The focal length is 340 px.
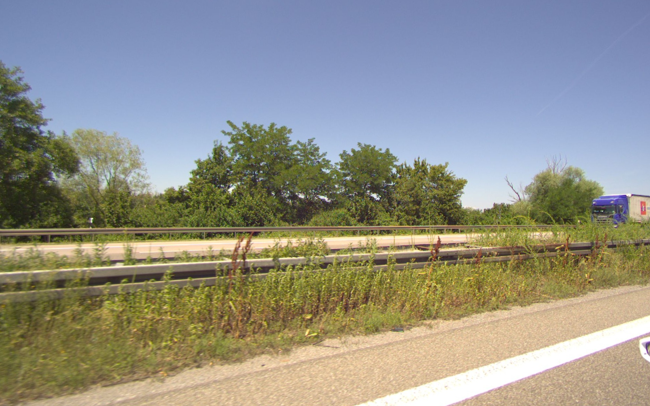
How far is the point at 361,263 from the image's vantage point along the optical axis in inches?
210

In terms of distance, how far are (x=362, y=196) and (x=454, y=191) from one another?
413 inches

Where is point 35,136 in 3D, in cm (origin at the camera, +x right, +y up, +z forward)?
(-1653, 363, 1953)

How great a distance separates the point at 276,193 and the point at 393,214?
12280 millimetres

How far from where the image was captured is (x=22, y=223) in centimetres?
1936

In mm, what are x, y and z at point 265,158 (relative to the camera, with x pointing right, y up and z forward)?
(-5236, 3821, 30407)

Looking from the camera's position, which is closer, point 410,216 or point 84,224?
point 84,224

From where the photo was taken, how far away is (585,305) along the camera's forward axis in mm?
5276

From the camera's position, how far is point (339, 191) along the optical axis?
3882 cm

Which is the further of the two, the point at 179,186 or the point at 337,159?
the point at 337,159

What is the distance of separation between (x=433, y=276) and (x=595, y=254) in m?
6.15

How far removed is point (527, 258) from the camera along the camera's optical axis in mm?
7852

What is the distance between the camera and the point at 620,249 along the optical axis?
29.4 ft

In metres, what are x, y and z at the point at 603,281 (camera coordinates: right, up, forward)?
(5.90, -1.59, 7.27)

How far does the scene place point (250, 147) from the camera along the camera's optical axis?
30786 mm

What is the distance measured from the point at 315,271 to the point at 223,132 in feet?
93.0

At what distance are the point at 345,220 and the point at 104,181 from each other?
64.0 ft

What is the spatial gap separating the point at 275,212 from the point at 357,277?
27022 millimetres

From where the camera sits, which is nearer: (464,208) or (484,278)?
(484,278)

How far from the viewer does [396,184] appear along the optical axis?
37.8 metres

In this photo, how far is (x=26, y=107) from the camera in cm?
1985

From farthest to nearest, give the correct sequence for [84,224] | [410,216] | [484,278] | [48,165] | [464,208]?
[464,208]
[410,216]
[84,224]
[48,165]
[484,278]

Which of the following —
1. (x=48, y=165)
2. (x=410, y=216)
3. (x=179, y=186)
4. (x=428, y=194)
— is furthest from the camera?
(x=428, y=194)
